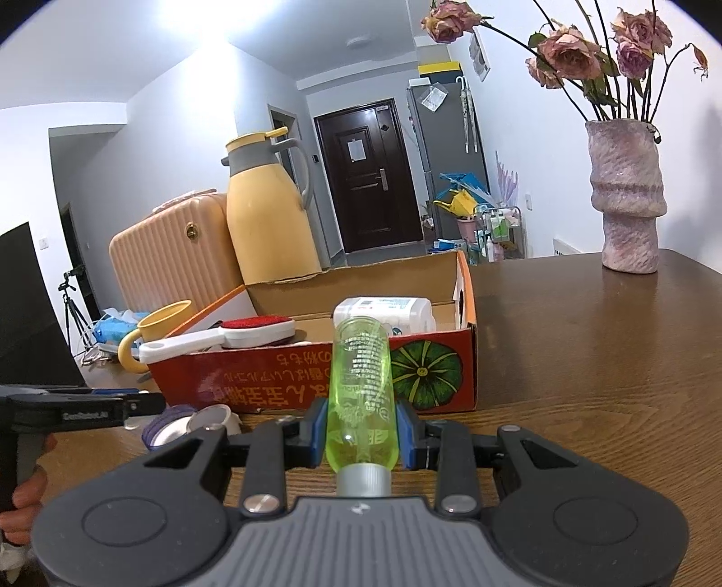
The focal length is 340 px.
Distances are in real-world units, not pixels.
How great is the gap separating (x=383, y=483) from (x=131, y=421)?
0.597 ft

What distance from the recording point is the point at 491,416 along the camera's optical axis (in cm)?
22.9

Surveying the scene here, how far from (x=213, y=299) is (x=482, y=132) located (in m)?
2.645

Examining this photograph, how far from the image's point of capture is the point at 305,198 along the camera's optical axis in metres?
0.519

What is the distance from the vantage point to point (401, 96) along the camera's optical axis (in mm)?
3752

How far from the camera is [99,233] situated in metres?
3.024

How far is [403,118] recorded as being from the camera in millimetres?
3890

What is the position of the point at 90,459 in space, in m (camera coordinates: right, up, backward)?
(-0.298, -0.147, -0.256)

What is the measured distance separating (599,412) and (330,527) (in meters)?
0.232

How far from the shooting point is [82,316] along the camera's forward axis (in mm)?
1945

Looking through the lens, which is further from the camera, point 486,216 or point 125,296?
point 486,216

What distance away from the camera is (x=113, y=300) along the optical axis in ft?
11.081

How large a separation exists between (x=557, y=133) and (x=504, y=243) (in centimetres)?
91.6

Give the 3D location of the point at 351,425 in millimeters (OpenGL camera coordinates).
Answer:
(-4, -35, -116)

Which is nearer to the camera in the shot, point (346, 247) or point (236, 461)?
point (236, 461)

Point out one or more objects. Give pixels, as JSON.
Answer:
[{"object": "clear green bottle", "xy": [361, 388]}]

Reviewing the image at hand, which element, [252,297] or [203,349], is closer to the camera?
[203,349]

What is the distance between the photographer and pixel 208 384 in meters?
0.289
